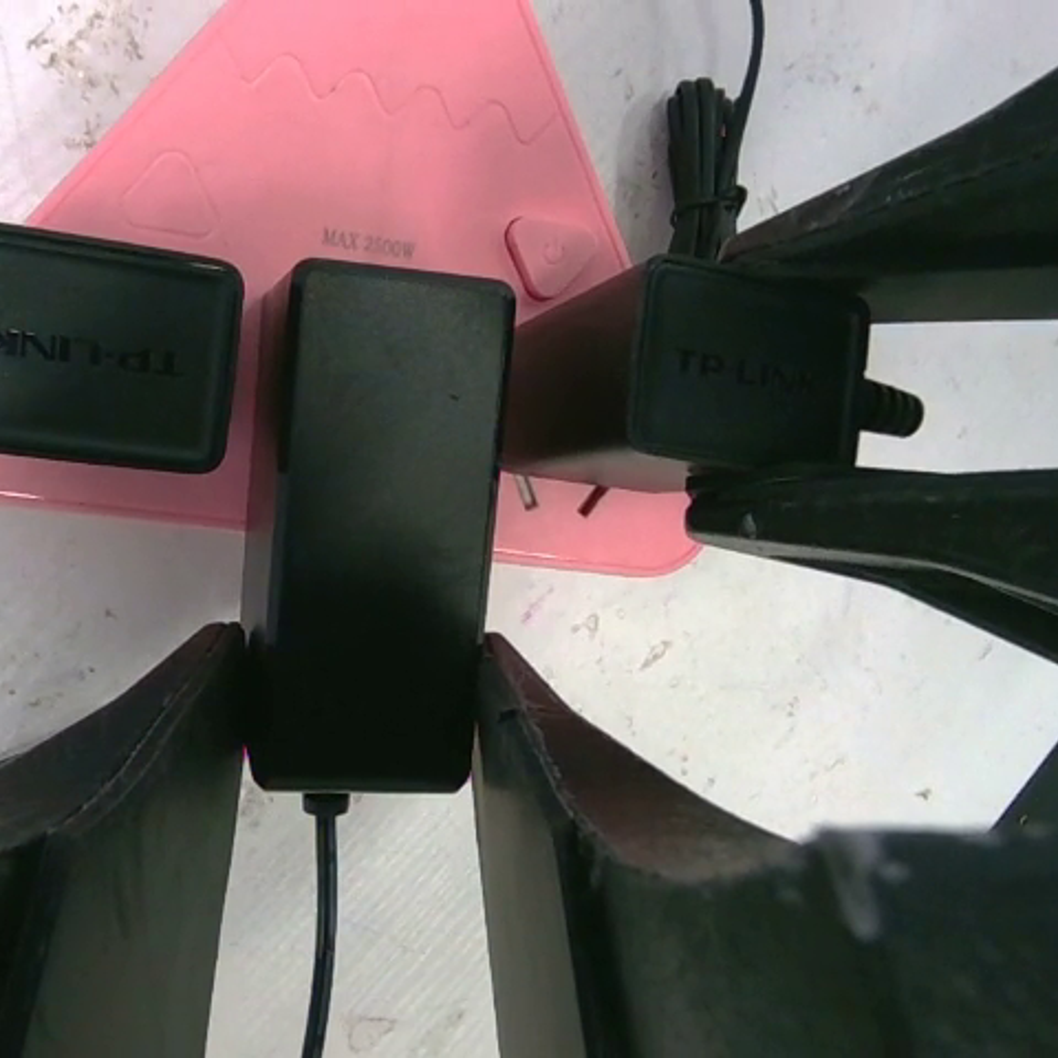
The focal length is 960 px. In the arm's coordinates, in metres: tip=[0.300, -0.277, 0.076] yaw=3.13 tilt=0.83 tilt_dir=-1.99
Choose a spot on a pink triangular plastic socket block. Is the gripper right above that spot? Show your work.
Pink triangular plastic socket block: at (347, 131)
Spot straight below the gripper: (358, 648)
Error right in the picture ≈ 0.005 m
Error up in the picture ≈ 0.082 m
Picture right, in the arm's axes = (cos(yaw), sin(yaw)) = (cos(3.13), sin(3.13)) = (-1.000, 0.012)
Picture up, in the arm's axes = (-sin(yaw), cos(yaw)) = (-0.012, -1.000)
Move = error right * picture right + error up * picture up = 0.005 * (-1.000, 0.012) + 0.082 * (-0.012, -1.000) = (-0.006, -0.082) m
New position = tip + move = (0.300, -0.277) + (-0.006, -0.082) = (0.294, -0.359) m
Length of the move = sqrt((-0.006)^2 + (-0.082)^2) = 0.082 m
Lined up (within 0.02 m)? 0.082 >= 0.02, so no
